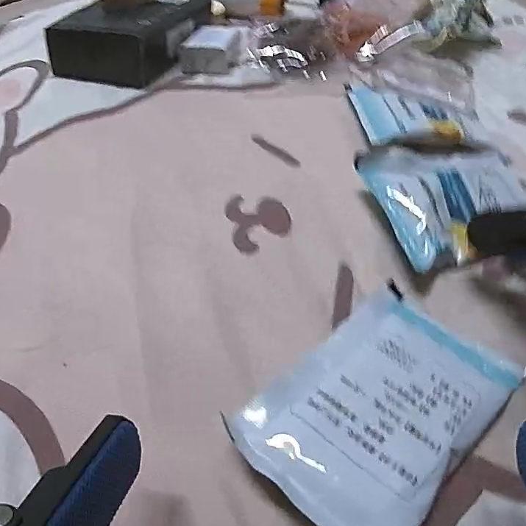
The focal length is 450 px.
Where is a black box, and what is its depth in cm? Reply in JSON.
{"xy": [101, 43], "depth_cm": 25.6}
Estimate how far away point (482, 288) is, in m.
0.19
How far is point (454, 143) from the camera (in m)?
0.25
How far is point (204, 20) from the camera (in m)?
0.31
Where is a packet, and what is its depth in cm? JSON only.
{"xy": [359, 435], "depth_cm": 13.2}
